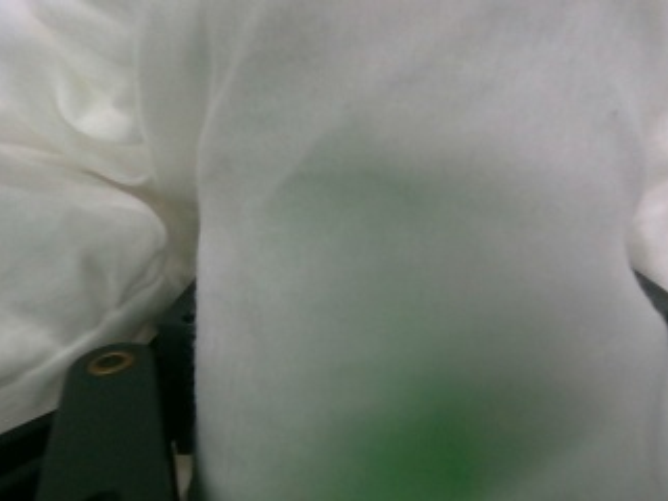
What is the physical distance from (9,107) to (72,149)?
0.016 meters

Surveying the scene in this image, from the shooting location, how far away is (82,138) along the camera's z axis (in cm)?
11.0

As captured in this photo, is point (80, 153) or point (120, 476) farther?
point (80, 153)

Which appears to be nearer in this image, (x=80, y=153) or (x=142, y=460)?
(x=142, y=460)

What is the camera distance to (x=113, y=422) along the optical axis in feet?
0.211

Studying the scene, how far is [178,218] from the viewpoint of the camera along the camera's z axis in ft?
0.376

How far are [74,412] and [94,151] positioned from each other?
68 mm

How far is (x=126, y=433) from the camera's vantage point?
63 mm

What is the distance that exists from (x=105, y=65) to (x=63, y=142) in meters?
0.021

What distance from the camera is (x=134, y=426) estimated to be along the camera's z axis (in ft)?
0.210

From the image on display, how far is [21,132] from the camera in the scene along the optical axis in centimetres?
11.3

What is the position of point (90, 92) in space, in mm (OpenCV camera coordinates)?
(-58, -38, 113)

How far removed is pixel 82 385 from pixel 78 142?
2.54 inches

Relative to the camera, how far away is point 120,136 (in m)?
0.110

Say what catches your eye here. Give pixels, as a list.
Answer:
- white cloth (412, 314)

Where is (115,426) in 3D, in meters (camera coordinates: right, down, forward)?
(-0.029, 0.024, 0.064)

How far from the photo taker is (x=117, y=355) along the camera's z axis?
3.17 inches
